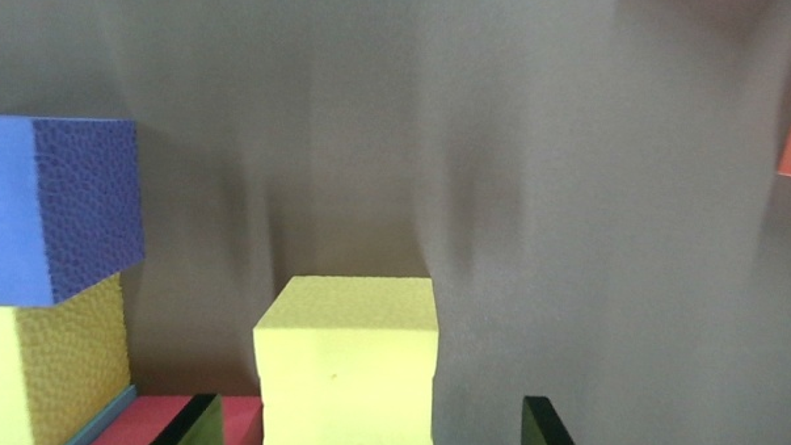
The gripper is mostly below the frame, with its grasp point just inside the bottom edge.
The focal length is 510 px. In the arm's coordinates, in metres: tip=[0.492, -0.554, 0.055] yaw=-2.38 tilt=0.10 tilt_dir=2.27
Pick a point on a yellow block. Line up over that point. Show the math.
Yellow block: at (346, 386)
Going straight down, the gripper lands at: (372, 425)
Offset right in the image ≈ -0.007 m
Offset up in the image ≈ 0.015 m
Image right, in the arm's axes = (cos(yaw), sin(yaw)) = (cos(-2.38), sin(-2.38)) = (-0.724, -0.690)
Image up, in the arm's axes = (-sin(yaw), cos(yaw)) = (0.690, -0.724)
Move = offset right · image right + offset up · image up = -0.007 · (-0.724, -0.690) + 0.015 · (0.690, -0.724) = (0.015, -0.006) m
Goal = tip + move = (0.492, -0.554) + (0.015, -0.006) = (0.507, -0.560) m
Distance to move = √(0.015² + (-0.006)²) = 0.016 m
Lined up before the move (within 0.02 m)? 0.016 < 0.02, so yes
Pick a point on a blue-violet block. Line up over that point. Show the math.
Blue-violet block: at (58, 208)
Going straight down, the gripper lands at: (372, 425)
Offset right in the image ≈ -0.103 m
Offset up in the image ≈ 0.070 m
Image right, in the arm's axes = (cos(yaw), sin(yaw)) = (cos(-2.38), sin(-2.38)) = (-0.724, -0.690)
Image up, in the arm's axes = (-sin(yaw), cos(yaw)) = (0.690, -0.724)
Move = offset right · image right + offset up · image up = -0.103 · (-0.724, -0.690) + 0.070 · (0.690, -0.724) = (0.123, 0.020) m
Goal = tip + move = (0.492, -0.554) + (0.123, 0.020) = (0.615, -0.534) m
Distance to move = √(0.123² + 0.020²) = 0.125 m
Lined up before the move (within 0.02 m)? 0.125 ≥ 0.02, so no
